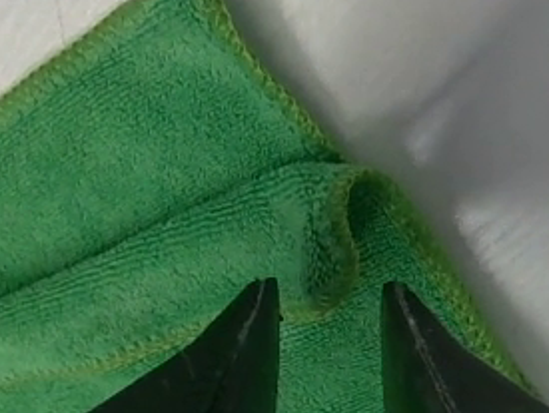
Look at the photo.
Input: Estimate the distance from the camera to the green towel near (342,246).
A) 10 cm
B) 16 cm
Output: B) 16 cm
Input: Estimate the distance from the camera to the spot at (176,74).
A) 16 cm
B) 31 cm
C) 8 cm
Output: A) 16 cm
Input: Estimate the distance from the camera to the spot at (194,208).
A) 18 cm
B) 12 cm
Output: A) 18 cm
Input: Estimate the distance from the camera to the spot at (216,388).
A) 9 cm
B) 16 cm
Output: A) 9 cm
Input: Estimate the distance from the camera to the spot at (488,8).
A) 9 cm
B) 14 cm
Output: B) 14 cm
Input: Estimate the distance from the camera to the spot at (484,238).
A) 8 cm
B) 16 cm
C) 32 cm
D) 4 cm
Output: B) 16 cm
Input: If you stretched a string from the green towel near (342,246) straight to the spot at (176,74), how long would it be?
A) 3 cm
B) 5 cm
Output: B) 5 cm
